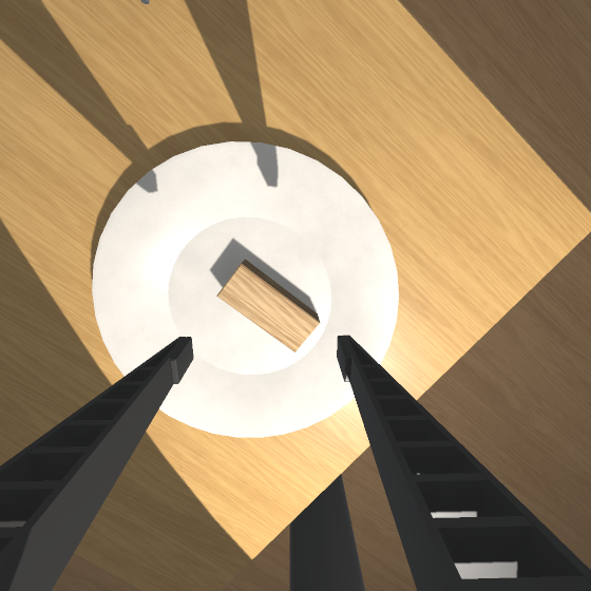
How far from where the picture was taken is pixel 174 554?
307 mm

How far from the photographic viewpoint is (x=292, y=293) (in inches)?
9.60

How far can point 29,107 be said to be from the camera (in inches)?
8.41

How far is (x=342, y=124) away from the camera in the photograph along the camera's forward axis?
220 mm

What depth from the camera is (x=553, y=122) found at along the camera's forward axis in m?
0.838

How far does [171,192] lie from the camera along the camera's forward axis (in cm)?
21.4

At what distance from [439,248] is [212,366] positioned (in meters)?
0.201

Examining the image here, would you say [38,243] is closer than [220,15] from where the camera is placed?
No

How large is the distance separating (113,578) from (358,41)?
1.717 m

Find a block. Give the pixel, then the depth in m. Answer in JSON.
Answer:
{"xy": [269, 305], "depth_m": 0.221}

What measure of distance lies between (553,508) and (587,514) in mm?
135

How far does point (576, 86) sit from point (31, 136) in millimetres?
1171

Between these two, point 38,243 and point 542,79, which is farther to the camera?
point 542,79

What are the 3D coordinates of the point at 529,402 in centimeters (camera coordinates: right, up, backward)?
(76.5, -35.1, -103.7)

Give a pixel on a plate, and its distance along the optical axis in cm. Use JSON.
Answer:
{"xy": [199, 248], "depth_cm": 23.4}

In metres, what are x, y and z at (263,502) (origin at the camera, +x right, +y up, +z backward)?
(-0.030, -0.193, -0.295)

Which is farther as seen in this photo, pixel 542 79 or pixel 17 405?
pixel 542 79

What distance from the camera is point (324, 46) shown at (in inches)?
8.22

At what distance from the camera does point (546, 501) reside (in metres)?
1.135
